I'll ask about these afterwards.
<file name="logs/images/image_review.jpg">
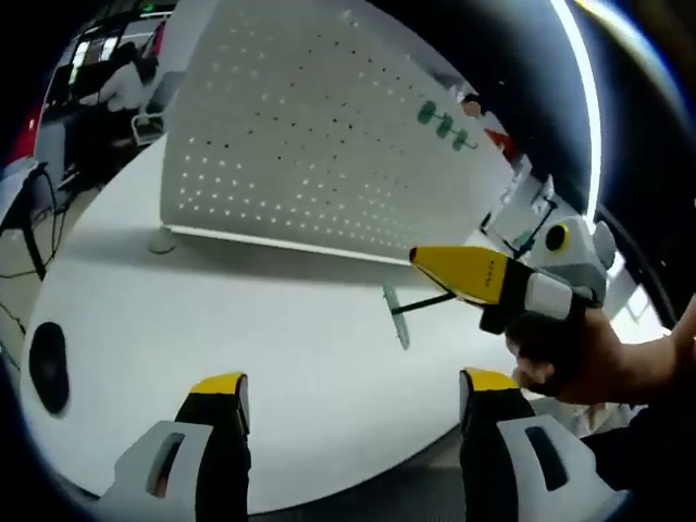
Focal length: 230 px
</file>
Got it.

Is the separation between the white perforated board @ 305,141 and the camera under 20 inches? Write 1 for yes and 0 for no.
1
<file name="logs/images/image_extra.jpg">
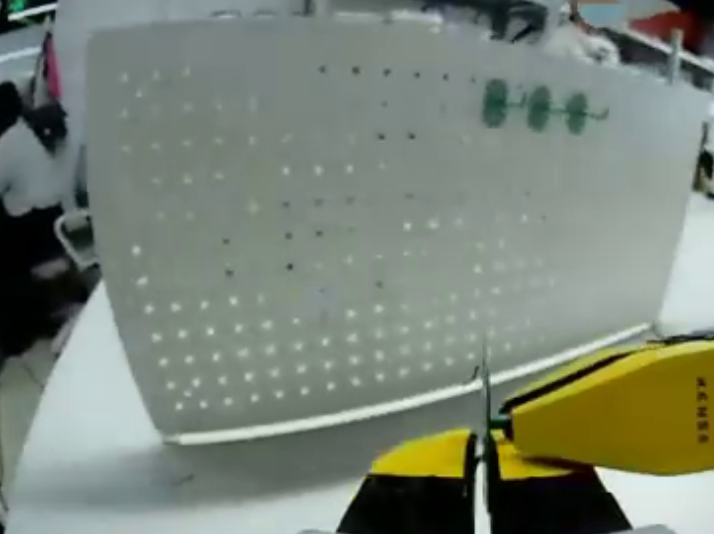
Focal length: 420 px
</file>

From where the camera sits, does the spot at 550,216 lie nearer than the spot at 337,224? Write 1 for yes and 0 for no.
0
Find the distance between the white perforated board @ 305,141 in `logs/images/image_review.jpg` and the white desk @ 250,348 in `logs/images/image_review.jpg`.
11 inches
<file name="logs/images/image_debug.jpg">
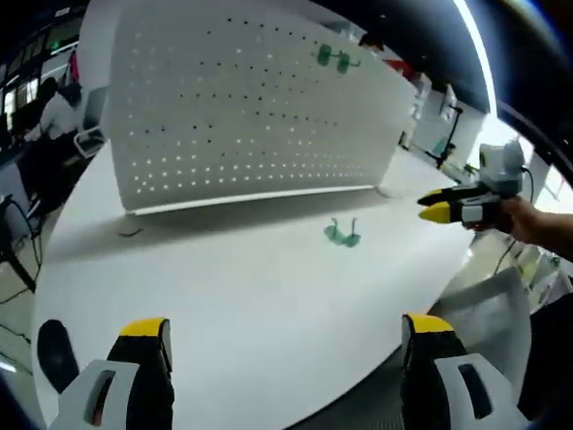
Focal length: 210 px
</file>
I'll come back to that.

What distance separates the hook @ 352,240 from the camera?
15 inches
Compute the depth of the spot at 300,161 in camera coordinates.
17 inches
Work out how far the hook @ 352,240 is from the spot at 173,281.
13 inches
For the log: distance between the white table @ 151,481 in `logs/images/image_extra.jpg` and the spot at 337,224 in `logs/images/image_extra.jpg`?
12 inches
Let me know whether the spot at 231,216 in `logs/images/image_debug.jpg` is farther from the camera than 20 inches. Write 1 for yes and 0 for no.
0
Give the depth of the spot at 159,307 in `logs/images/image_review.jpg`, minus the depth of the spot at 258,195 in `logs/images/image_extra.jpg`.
-5 inches
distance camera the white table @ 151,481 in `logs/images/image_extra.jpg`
13 inches
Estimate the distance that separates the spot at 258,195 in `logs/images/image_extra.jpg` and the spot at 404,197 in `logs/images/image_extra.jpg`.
5 inches
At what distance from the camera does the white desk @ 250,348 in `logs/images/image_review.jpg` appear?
9 inches
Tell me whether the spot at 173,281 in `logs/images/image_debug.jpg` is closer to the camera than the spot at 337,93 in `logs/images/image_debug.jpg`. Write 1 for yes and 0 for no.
1
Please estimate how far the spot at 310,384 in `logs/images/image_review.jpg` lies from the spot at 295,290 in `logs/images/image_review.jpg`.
6 inches
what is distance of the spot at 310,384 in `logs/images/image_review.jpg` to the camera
9 inches
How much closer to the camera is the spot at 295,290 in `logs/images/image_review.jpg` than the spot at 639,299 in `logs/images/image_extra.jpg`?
7 inches
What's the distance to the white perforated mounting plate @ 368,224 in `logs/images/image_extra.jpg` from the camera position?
14 inches
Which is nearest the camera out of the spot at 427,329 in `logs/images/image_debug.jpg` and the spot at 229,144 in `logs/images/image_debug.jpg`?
the spot at 427,329 in `logs/images/image_debug.jpg`
